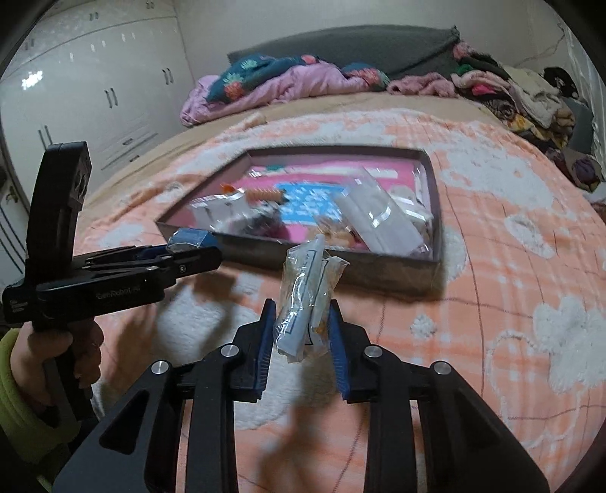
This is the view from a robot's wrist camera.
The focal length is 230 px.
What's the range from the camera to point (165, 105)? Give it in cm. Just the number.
192.9
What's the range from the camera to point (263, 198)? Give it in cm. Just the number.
27.9
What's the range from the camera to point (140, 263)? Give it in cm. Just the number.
11.7
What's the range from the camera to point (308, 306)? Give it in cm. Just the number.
11.1
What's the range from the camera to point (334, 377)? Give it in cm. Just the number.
13.3
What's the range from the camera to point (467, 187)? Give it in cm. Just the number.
24.7
